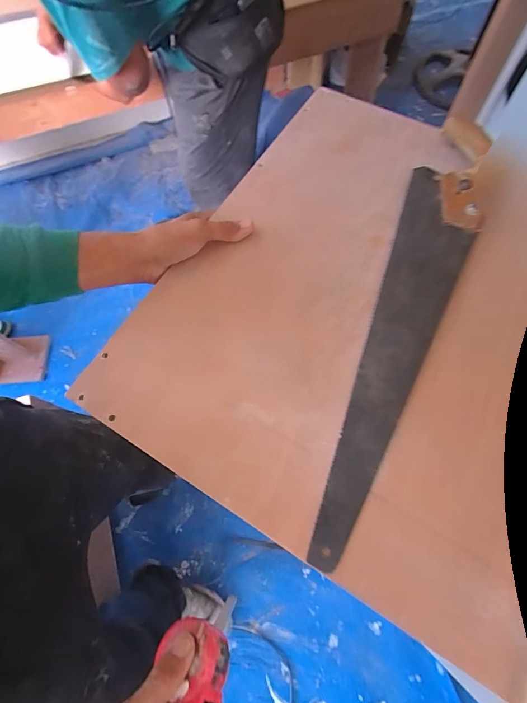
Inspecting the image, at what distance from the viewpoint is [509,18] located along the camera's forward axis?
2.103 ft

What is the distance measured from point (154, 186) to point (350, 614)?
68.75 inches

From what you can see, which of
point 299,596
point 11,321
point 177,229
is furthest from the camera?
point 11,321

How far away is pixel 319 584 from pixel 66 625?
75.9 cm

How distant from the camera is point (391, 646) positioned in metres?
0.960

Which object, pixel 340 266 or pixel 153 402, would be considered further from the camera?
pixel 340 266

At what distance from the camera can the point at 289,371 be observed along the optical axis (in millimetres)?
383

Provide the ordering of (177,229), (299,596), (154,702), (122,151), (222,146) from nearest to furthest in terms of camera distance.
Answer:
(154,702), (177,229), (222,146), (299,596), (122,151)

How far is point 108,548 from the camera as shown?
3.166 ft

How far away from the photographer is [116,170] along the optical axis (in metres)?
1.625

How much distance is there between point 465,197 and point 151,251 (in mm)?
373

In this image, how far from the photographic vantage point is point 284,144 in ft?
1.606

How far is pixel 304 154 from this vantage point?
490 mm

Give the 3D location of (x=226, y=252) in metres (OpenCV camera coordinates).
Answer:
(-0.045, -0.121, 0.436)

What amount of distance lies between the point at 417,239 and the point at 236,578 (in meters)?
1.031

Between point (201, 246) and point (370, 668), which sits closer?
point (201, 246)

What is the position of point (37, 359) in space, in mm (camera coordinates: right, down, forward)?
(-809, 27, 1277)

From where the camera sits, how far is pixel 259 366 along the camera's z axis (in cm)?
38.5

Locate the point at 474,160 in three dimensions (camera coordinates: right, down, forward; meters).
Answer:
(0.255, -0.230, 0.430)

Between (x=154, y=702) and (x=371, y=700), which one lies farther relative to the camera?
(x=371, y=700)

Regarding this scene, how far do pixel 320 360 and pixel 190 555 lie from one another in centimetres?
95.4

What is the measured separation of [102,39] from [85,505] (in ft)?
2.503

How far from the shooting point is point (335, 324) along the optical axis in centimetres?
39.6
